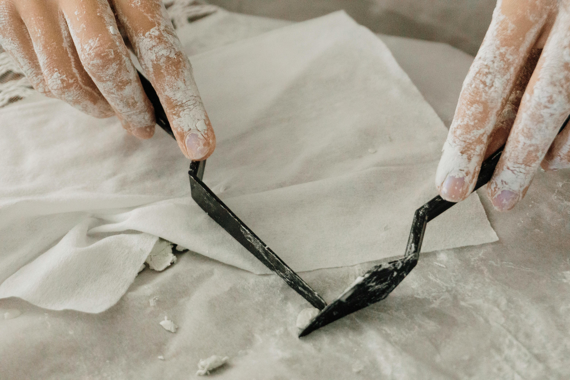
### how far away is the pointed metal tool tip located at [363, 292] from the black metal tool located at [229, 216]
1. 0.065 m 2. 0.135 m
1. 0.065 m

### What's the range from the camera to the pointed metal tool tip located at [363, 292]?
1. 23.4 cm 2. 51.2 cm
1. 23.4 cm

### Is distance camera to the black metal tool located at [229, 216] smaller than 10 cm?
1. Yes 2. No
2. No

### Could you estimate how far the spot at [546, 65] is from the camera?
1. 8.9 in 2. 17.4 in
1. 8.9 in

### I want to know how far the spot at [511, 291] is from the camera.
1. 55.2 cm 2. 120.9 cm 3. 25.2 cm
3. 25.2 cm

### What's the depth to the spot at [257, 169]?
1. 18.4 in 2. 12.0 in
2. 12.0 in

